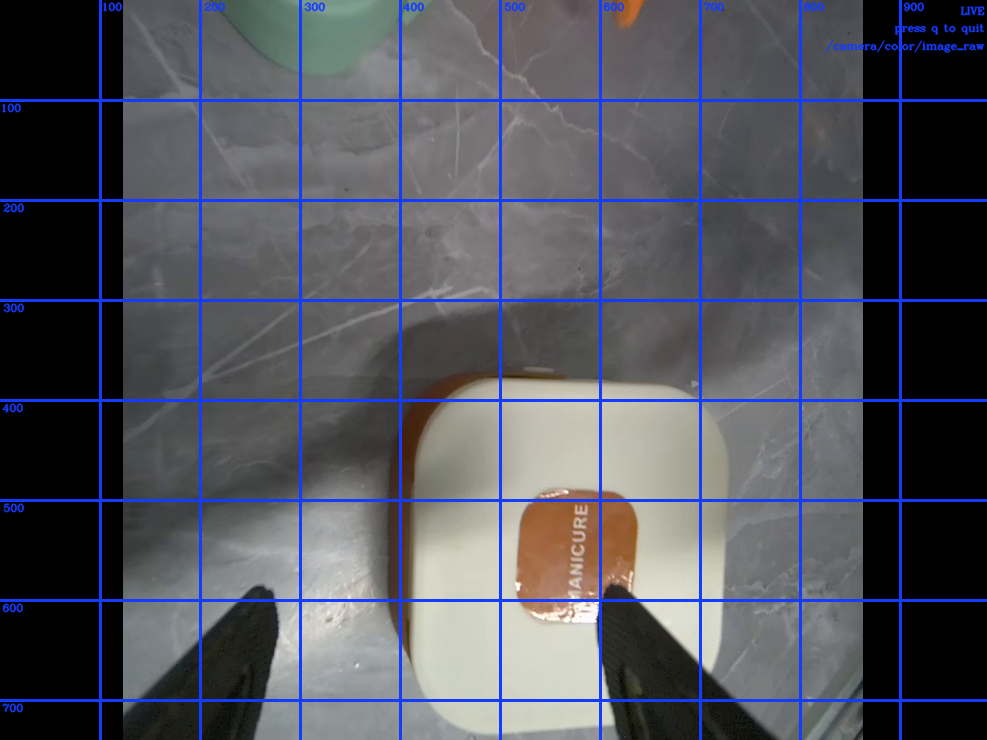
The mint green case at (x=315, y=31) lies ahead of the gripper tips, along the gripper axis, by 8 cm.
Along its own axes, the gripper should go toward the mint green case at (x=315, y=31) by 4 cm to the left and 12 cm up.
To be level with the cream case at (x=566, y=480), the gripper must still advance 3 cm.
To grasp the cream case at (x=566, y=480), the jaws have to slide right.
